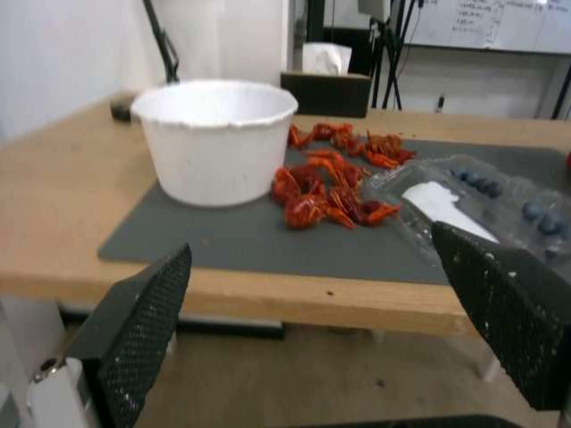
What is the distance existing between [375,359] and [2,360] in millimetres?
1123

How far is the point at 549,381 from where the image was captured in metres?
0.07

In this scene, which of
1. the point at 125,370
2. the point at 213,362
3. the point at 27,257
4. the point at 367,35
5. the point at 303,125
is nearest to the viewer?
the point at 125,370

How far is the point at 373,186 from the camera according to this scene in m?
0.41

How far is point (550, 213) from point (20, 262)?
0.62m

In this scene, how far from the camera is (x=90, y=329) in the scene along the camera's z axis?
2.90 inches

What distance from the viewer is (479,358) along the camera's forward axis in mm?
1194

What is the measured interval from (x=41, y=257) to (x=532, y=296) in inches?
15.70

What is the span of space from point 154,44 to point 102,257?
0.67m

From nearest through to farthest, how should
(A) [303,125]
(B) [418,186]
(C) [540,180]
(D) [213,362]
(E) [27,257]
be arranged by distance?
(E) [27,257]
(B) [418,186]
(C) [540,180]
(A) [303,125]
(D) [213,362]

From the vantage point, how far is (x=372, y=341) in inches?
48.82

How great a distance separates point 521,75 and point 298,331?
297.3 centimetres

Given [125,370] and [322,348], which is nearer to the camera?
[125,370]

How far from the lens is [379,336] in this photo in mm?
1255

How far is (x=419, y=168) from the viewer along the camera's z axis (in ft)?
1.38

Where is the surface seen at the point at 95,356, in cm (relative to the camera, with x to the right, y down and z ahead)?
(-4.4, 2.4, 6.5)

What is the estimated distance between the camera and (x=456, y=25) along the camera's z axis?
2.33 metres

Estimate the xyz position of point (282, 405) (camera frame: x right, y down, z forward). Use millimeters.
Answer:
(-13, 509, 1026)

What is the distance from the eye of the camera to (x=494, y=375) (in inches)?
43.98

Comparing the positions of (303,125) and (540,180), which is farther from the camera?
(303,125)

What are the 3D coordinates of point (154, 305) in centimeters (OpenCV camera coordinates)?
(-4.0, 2.1, 8.8)

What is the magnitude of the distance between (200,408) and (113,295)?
3.535 ft
